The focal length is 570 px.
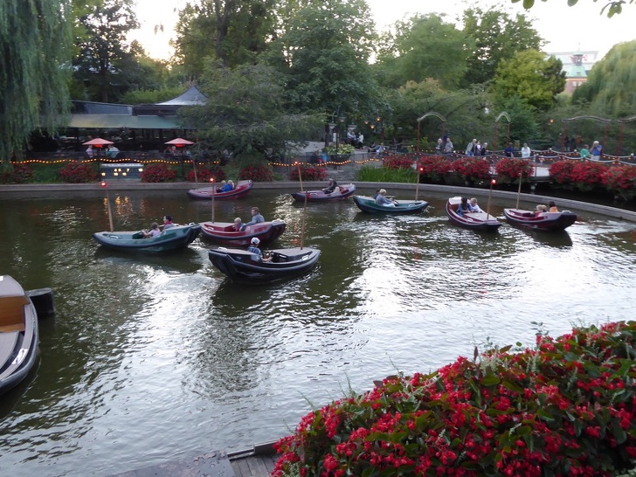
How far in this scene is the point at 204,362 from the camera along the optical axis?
459 inches

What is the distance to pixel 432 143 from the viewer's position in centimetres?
4073

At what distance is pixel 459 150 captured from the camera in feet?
131

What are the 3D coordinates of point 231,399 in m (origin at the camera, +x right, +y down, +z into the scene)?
(-1.56, 2.89, 10.29)

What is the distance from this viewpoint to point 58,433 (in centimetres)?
926

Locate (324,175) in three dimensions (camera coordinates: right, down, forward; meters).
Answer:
(0.40, -3.85, 34.83)

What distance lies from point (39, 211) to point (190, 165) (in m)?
10.8

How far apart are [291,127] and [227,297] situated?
19121mm

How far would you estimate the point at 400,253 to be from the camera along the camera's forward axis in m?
19.9

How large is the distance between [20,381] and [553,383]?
9005 millimetres

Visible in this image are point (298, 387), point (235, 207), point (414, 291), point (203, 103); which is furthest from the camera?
point (203, 103)

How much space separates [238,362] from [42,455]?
4.01 metres

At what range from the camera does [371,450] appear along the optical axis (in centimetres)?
479

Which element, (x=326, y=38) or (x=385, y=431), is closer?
(x=385, y=431)

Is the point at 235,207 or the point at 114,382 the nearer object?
the point at 114,382

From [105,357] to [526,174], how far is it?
25.2 metres

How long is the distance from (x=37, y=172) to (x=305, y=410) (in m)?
28.4

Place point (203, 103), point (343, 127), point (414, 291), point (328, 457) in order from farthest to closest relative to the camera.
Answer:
1. point (343, 127)
2. point (203, 103)
3. point (414, 291)
4. point (328, 457)

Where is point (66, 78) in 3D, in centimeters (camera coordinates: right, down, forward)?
(-1450, -926, 3287)

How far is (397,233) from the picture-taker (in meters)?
22.8

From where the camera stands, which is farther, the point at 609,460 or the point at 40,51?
the point at 40,51

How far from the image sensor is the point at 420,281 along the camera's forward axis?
16707 millimetres

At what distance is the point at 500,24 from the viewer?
58.6 m
